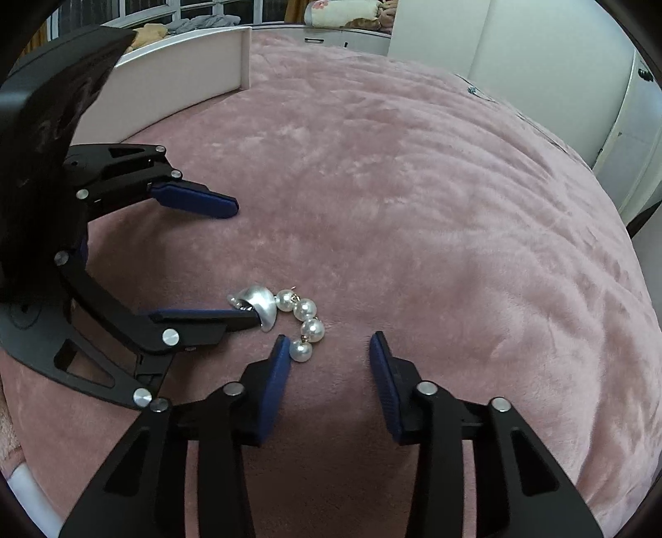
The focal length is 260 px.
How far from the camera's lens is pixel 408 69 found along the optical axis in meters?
0.393

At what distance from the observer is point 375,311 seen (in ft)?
0.411

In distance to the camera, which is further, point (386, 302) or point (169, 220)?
point (169, 220)

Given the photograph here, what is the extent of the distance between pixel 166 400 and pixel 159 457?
0.026m

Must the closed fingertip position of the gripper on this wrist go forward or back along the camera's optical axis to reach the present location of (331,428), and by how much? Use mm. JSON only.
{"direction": "back", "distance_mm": 32}

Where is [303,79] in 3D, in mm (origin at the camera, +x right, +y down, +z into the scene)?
(-42, -295, 298)

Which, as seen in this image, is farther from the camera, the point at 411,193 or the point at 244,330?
the point at 411,193

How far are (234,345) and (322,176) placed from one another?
13.2cm

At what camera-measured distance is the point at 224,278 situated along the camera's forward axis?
133 mm

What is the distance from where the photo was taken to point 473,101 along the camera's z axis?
1.057 ft

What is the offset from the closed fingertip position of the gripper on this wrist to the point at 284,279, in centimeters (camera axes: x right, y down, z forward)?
(-2.6, -3.5, 0.7)

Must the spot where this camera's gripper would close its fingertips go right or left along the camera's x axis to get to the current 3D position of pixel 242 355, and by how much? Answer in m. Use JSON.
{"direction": "left", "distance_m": 0.044}

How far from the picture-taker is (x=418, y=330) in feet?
0.391

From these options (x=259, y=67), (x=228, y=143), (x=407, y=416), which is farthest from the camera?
(x=259, y=67)

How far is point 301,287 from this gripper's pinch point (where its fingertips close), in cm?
3.5

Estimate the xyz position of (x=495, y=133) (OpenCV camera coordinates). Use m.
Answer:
(0.235, -0.203, 0.265)

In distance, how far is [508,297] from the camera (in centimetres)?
12.4

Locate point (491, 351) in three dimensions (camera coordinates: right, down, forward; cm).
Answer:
(8.4, 4.0, 11.0)

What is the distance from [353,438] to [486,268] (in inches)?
4.77

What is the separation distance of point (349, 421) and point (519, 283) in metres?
0.130

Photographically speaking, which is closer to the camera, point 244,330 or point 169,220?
point 244,330

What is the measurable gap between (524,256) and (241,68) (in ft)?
1.268

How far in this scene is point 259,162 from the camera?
0.598 ft

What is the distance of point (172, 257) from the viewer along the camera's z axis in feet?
0.445

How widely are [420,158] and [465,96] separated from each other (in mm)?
309

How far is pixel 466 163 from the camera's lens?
203mm

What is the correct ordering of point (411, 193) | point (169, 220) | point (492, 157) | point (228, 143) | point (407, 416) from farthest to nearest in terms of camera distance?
point (492, 157)
point (228, 143)
point (411, 193)
point (169, 220)
point (407, 416)
